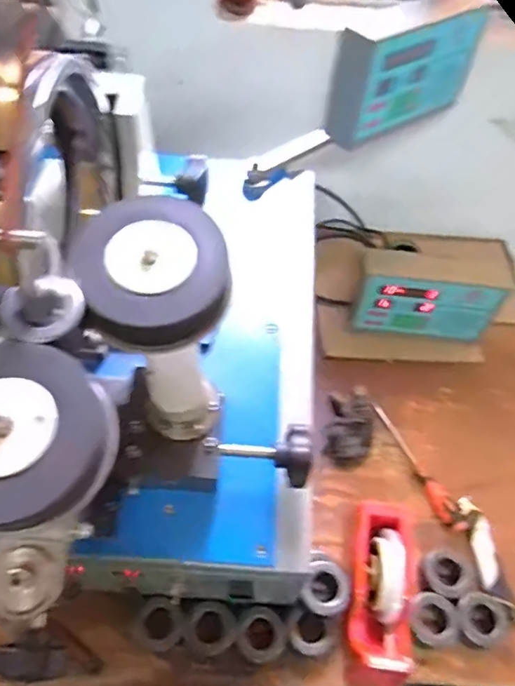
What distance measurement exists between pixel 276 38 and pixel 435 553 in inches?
30.87

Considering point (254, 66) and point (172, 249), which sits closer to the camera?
point (172, 249)

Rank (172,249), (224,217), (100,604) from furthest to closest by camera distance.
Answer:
1. (224,217)
2. (100,604)
3. (172,249)

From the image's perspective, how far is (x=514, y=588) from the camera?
0.741 metres

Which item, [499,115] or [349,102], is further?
[499,115]

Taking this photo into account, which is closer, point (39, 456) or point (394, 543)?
point (39, 456)

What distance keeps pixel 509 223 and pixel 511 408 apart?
37.7cm

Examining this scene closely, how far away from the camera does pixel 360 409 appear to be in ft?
2.669

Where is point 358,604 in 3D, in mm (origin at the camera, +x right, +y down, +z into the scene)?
(122, 315, 648)

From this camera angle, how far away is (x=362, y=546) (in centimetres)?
66.7

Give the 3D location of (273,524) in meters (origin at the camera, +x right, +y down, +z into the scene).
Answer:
(0.017, 0.196, 0.577)

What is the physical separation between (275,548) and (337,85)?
1.896ft

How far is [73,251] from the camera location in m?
0.453

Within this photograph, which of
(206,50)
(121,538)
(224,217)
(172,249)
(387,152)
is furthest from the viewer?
(387,152)

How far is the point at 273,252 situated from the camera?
73.5 cm

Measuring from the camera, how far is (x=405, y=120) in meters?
0.792

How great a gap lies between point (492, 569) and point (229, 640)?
358mm

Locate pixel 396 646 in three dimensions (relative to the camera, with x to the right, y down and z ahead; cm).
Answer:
(16.2, 35.4, 62.8)

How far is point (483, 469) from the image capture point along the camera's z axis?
846 mm

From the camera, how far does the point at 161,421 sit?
0.535 m

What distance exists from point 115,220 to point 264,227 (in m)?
0.331

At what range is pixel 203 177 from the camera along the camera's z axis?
628 mm

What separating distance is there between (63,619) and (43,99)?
0.584 m
